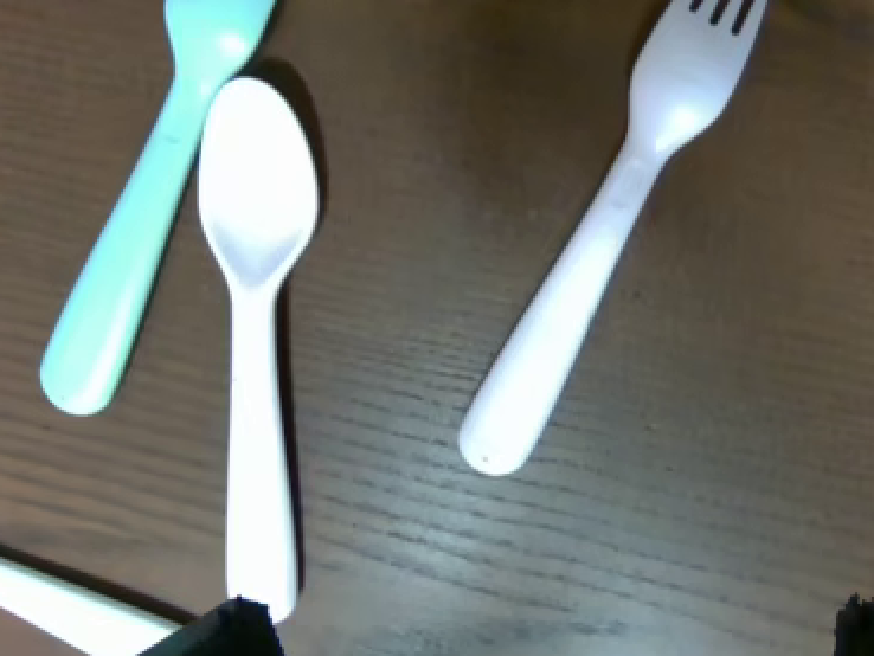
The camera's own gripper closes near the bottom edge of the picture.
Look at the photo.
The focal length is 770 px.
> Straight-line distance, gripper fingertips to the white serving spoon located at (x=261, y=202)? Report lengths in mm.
about 157 millimetres
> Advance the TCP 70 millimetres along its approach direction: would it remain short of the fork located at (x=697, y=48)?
yes
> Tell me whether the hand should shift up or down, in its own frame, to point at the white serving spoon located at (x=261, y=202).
up
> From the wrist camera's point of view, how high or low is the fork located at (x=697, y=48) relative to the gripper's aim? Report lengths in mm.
60 millimetres up
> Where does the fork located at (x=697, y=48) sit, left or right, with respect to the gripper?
right
